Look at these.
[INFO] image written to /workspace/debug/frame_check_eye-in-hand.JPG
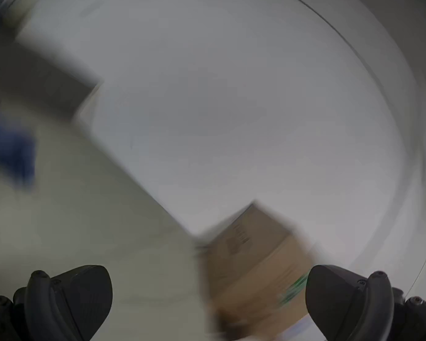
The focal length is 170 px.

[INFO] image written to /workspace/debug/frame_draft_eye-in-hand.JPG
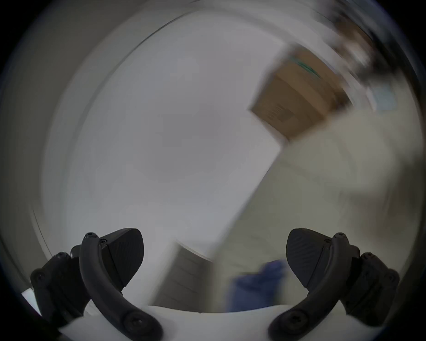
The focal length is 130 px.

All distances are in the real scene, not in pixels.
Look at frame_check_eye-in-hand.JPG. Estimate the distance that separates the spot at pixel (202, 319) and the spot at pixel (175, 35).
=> Roughly 6.2 feet
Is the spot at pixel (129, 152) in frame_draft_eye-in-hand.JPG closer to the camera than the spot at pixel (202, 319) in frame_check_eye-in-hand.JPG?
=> No
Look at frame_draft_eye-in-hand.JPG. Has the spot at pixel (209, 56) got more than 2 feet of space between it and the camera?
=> Yes
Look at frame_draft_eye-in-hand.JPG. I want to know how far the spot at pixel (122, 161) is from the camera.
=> Roughly 4.3 feet
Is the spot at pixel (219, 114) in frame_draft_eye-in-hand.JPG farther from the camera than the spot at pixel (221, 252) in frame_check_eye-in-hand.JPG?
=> Yes
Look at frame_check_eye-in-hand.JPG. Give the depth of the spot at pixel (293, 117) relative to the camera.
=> Roughly 4.2 feet
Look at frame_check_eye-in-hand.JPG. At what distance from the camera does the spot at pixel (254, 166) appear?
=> Roughly 4.1 feet
